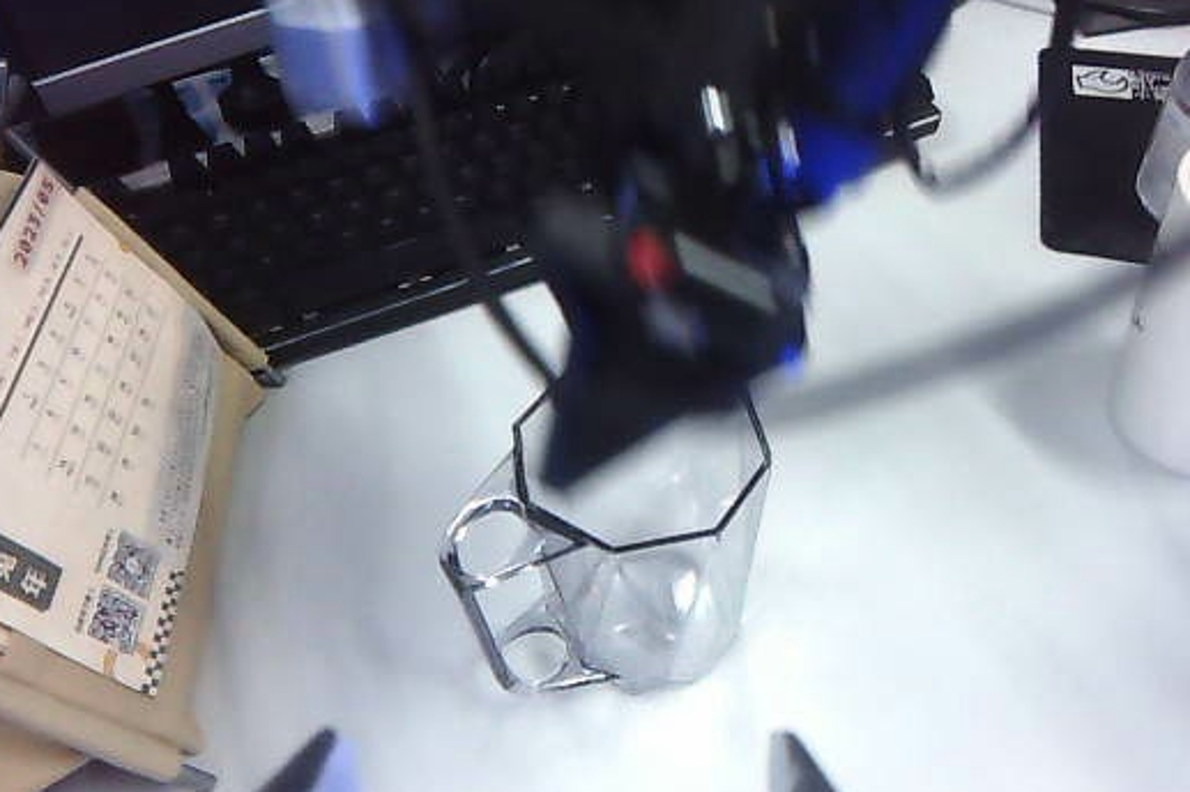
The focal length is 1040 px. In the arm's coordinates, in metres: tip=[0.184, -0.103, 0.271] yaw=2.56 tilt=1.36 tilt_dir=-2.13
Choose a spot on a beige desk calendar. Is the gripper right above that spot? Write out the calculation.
Beige desk calendar: at (67, 463)
Going straight down, the gripper lands: below the image
Error right in the image ≈ -0.202 m
Error up in the image ≈ 0.185 m
Image right, in the arm's axes = (cos(yaw), sin(yaw)) = (cos(2.56), sin(2.56)) = (-0.836, 0.549)
Image up, in the arm's axes = (-sin(yaw), cos(yaw)) = (-0.549, -0.836)
Move = error right × image right + error up × image up = -0.202 × (-0.836, 0.549) + 0.185 × (-0.549, -0.836) = (0.067, -0.266) m
Goal = tip + move = (0.184, -0.103) + (0.067, -0.266) = (0.251, -0.369) m
Distance to move = √(0.067² + (-0.266)²) = 0.274 m
Lined up (within 0.02 m)? 0.274 ≥ 0.02, so no
